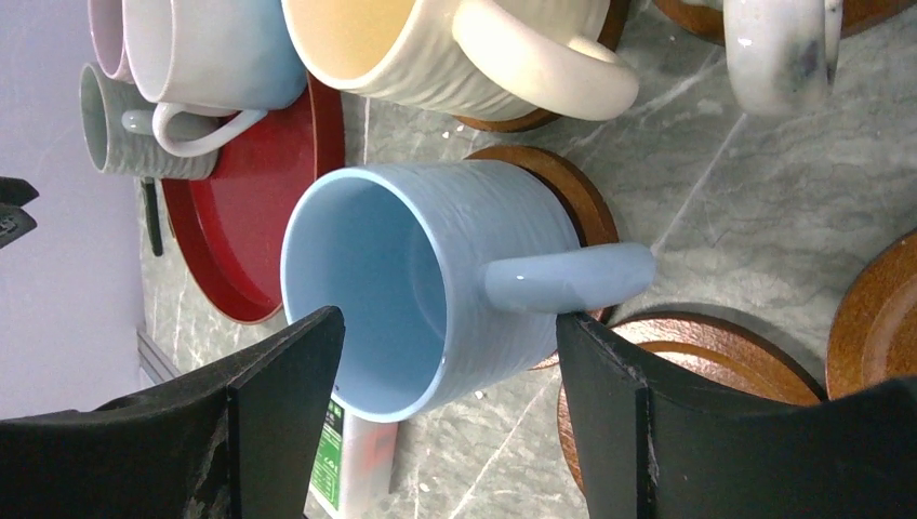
Left or right: where is the mauve-pink cup at (106,38) relative to the jaws? Left
Distance of the white cup at (211,54) from the gripper fingertips? Measure in cm. ~22.8cm
How far must the jaws travel forward to reach the level of the mauve-pink cup at (106,38)? Measure in cm. ~28.1cm
